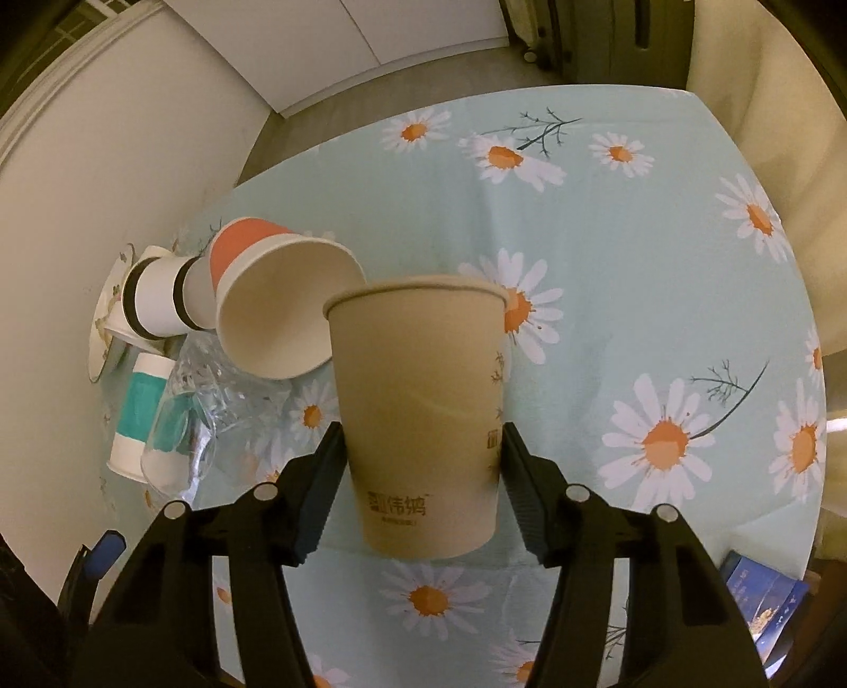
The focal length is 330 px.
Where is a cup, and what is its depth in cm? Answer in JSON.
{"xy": [416, 347], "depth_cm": 8.9}
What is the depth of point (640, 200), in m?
0.133
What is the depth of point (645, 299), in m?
0.125
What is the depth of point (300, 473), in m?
0.087
